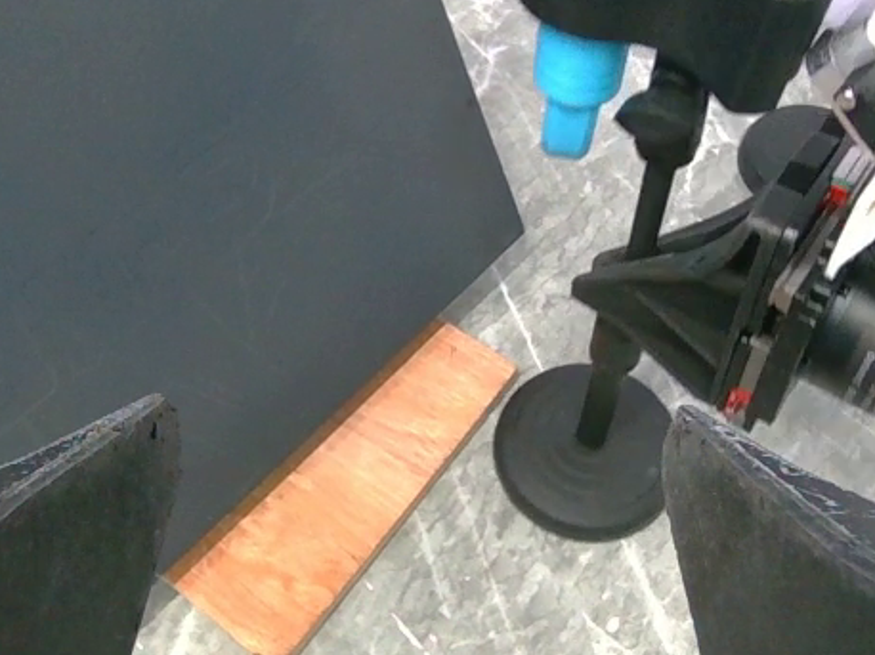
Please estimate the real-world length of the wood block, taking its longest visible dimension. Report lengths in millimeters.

217 millimetres

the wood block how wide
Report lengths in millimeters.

70 millimetres

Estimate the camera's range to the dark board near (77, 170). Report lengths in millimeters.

343 millimetres

